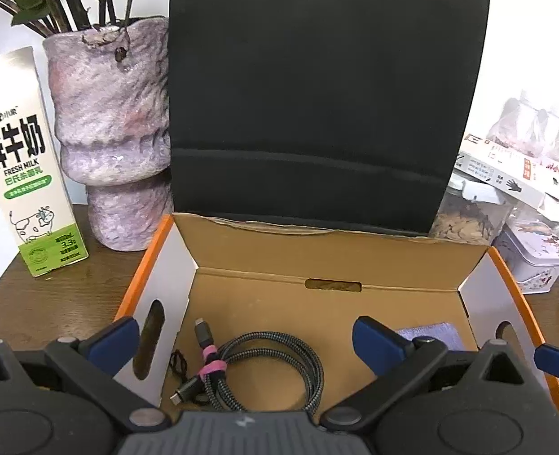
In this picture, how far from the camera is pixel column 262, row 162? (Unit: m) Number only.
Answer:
0.284
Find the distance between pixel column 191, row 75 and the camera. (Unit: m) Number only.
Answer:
0.240
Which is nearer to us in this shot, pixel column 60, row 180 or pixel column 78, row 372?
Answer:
pixel column 78, row 372
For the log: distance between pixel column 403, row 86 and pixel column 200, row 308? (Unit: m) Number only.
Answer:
0.260
